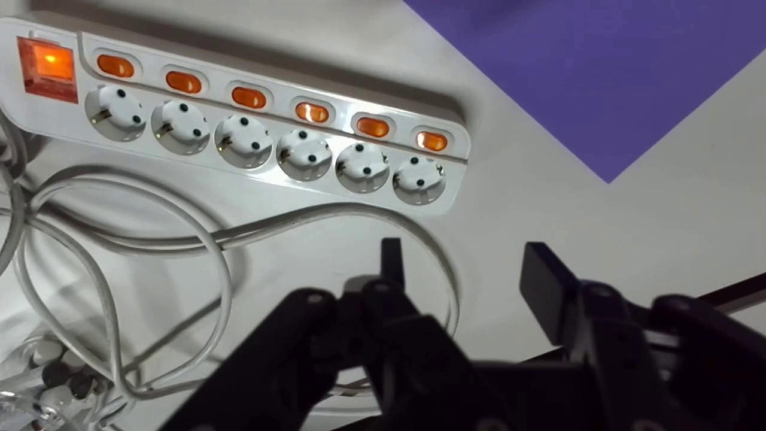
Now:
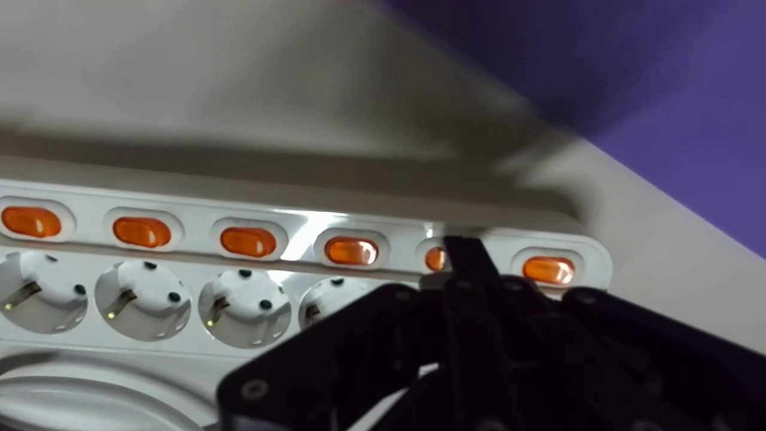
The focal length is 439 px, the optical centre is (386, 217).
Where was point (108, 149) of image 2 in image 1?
[157, 27]
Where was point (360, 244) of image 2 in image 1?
[317, 109]
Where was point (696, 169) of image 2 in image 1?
[543, 94]
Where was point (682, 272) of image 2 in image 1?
[531, 165]
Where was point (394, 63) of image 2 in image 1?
out of view
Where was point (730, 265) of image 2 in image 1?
[563, 164]
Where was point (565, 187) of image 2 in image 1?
[457, 95]
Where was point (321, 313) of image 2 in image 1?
[290, 156]
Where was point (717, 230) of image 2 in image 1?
[555, 139]
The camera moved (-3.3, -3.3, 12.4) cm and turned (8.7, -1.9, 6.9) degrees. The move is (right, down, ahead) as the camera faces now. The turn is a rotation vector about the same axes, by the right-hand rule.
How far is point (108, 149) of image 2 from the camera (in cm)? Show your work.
Match in image 1: (157, 27)
Lens distortion: small
Without the rotation = (157, 27) rotated by (-8.7, 1.9, -6.9) degrees = (169, 130)
Parallax in x = 169 − 108 = 61 px
Pixels from centre = 169 − 386 = -217 px
Depth = (focal length × move right − pixels from centre × move ahead) ÷ parallax = (439 × (-3.3) − (-217) × 12.4) ÷ 61 = (-1448.7 − (-2690.8)) ÷ 61 = 1242.1 ÷ 61 = 20.4 cm
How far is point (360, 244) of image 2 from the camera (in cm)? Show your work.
Match in image 1: (317, 109)
Lens distortion: small
Without the rotation = (317, 109) rotated by (-8.7, 1.9, -6.9) degrees = (325, 186)
Parallax in y = 186 − 244 = -58 px
Pixels from centre = 186 − 217 = -31 px
Depth = (focal length × move down − pixels from centre × move ahead) ÷ parallax = (439 × (-3.3) − (-31) × 12.4) ÷ (-58) = (-1448.7 − (-384.4)) ÷ (-58) = -1064.3 ÷ (-58) = 18.3 cm
